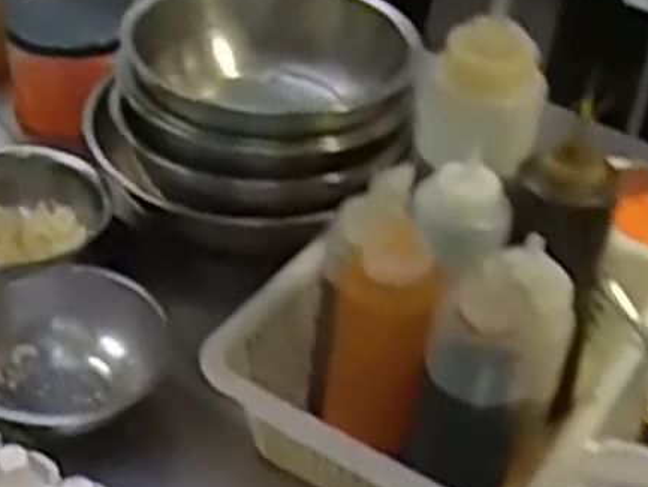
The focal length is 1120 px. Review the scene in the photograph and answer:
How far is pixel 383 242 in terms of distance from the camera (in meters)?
0.674

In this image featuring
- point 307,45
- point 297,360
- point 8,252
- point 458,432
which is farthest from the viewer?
point 307,45

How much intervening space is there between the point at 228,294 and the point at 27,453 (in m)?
0.250

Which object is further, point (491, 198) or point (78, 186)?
point (78, 186)

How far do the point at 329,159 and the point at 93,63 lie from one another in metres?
0.337

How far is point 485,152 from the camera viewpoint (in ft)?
2.424

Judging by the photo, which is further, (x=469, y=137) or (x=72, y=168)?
(x=72, y=168)

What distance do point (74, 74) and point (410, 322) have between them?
558mm

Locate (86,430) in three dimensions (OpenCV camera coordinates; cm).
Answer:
(-16.0, 12.6, 74.3)

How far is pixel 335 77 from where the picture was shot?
1038 millimetres

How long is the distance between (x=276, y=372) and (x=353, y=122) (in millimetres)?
202

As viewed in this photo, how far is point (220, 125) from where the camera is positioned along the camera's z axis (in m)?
0.835

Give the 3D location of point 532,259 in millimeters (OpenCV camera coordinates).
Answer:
(126, 10, 685)

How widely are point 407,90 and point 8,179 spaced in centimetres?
34.5

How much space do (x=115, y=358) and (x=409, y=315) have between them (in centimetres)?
25.0

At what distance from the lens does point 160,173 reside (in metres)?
0.863

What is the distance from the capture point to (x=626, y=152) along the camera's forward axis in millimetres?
966

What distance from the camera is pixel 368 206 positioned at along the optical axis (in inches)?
28.49

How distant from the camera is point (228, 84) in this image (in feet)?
3.166

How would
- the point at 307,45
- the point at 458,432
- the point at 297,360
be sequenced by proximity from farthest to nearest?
the point at 307,45 → the point at 297,360 → the point at 458,432

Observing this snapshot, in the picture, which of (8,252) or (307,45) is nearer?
(8,252)

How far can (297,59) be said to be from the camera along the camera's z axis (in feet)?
3.453

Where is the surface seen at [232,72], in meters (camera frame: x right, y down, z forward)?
(-0.079, -0.148, 0.967)
